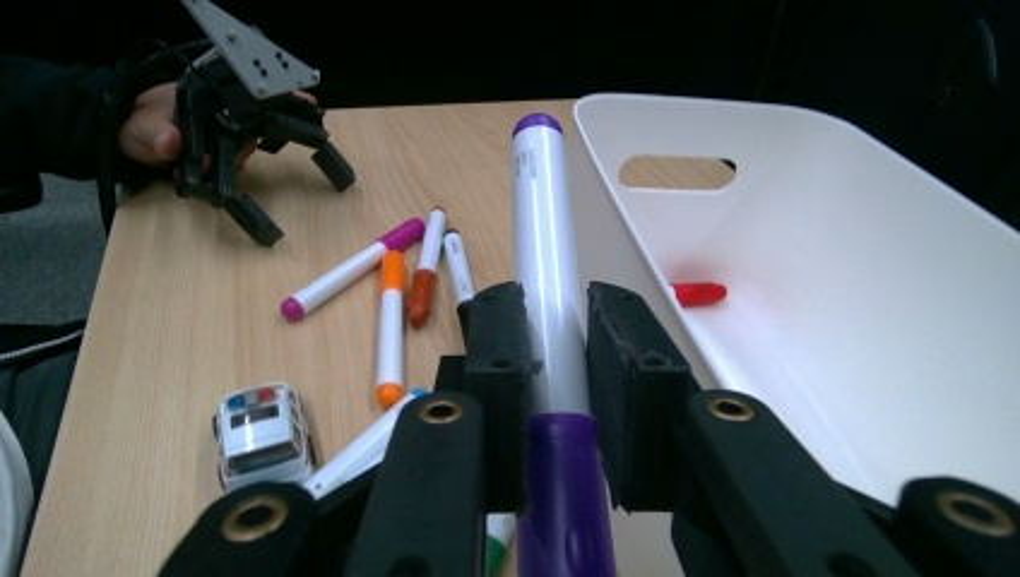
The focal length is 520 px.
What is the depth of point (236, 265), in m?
0.374
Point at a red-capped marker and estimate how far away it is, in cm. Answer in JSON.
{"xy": [696, 294], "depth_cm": 38.2}
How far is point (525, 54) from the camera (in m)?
1.173
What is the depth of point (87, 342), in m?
0.308
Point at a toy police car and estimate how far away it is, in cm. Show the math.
Location: (261, 426)
Opposite edges: (219, 440), (307, 429)
Apparent size = √((307 - 219)² + (440 - 429)²) = 89 px
Physical size ≈ 3.9 cm
Depth = focal length × physical size / apparent size = 520 × 3.9 / 89 = 22.8 cm
